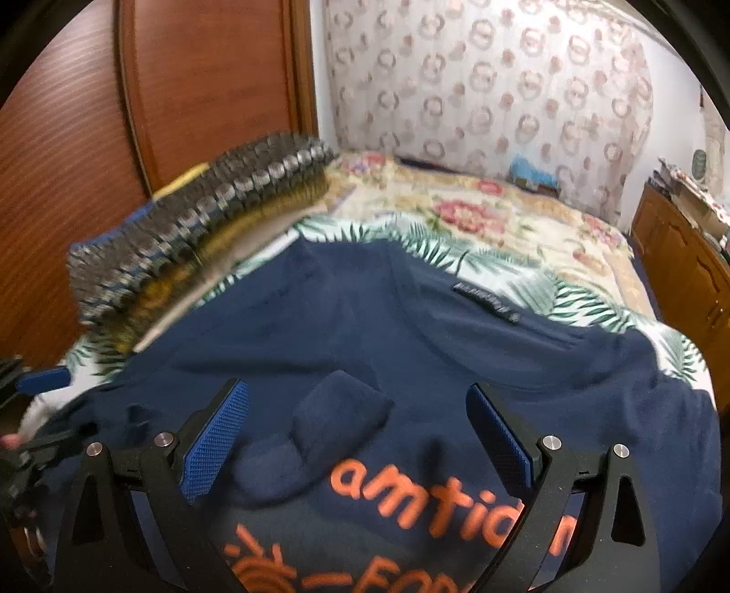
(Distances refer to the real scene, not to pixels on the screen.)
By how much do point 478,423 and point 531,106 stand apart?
195.8 cm

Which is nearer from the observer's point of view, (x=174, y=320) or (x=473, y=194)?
(x=174, y=320)

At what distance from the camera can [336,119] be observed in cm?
181.3

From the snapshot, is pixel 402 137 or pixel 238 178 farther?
pixel 402 137

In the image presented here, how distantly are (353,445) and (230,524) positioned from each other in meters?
0.081

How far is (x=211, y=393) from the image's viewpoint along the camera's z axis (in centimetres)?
15.0

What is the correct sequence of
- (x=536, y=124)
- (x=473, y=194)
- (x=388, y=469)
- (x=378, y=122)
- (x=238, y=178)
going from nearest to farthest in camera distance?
1. (x=388, y=469)
2. (x=238, y=178)
3. (x=473, y=194)
4. (x=536, y=124)
5. (x=378, y=122)

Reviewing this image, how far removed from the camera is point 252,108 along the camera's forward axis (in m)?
0.792

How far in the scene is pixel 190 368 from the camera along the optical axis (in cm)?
15.8

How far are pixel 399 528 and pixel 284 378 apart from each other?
107 millimetres

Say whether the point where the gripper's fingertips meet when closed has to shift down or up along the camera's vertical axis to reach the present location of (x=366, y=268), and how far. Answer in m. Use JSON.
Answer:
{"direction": "up", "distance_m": 0.064}

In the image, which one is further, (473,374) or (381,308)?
(381,308)

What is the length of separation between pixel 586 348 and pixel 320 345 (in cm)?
19.3

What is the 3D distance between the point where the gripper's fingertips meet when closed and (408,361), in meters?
0.051

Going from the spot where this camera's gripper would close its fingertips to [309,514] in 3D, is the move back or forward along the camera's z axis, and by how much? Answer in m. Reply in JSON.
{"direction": "back", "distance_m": 0.022}

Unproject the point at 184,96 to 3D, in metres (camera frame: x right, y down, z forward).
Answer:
(-0.506, -0.604, 0.534)

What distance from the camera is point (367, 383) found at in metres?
0.158

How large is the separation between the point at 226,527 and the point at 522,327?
0.757 feet

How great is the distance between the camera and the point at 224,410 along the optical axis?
94mm

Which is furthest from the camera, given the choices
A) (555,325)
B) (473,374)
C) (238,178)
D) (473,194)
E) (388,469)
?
(473,194)

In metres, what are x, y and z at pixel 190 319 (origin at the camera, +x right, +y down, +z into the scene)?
(-0.131, 0.013, 0.192)

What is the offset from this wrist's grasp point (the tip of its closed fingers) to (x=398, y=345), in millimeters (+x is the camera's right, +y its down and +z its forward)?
(25, -9, 50)

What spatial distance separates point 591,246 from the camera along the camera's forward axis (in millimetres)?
768

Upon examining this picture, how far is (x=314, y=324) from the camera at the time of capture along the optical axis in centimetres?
18.7

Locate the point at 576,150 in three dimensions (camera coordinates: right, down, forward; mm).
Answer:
(1385, -968, 1178)

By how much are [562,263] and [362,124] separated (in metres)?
1.702

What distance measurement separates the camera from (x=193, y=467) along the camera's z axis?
0.065 meters
